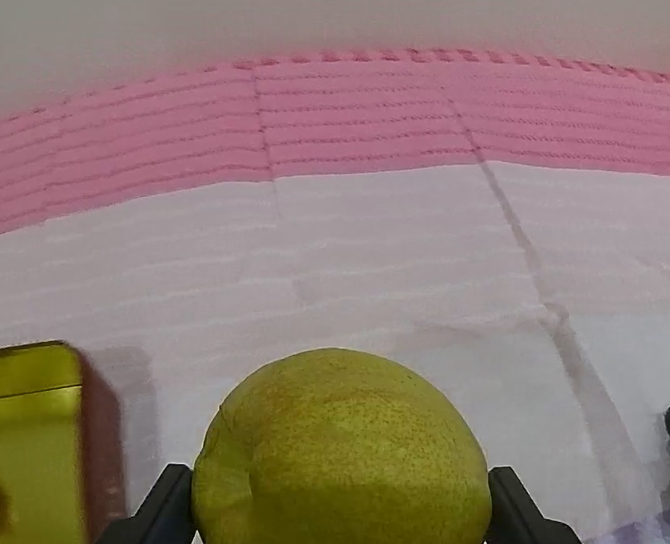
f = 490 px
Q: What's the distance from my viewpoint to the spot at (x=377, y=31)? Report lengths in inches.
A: about 15.3in
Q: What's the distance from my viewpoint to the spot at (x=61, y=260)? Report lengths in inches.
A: about 10.5in
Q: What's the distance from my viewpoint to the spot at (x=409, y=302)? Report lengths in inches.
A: about 10.2in
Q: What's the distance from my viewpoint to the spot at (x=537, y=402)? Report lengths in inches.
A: about 9.0in
